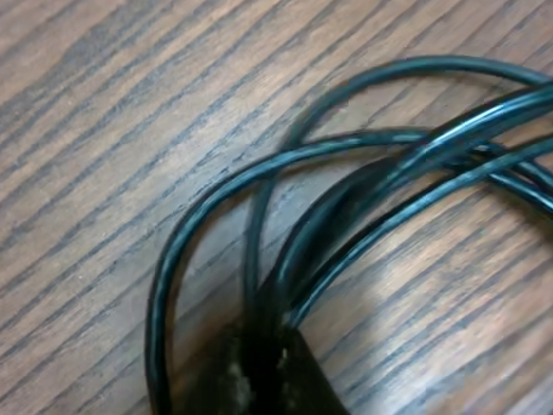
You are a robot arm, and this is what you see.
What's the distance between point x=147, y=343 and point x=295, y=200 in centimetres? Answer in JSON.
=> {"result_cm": 5.4}
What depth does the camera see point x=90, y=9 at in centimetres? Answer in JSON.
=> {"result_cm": 11.8}
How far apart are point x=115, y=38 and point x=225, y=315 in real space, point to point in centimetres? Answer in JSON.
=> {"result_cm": 8.8}
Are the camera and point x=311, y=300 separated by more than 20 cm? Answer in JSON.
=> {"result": false}
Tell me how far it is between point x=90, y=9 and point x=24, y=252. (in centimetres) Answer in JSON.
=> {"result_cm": 7.5}
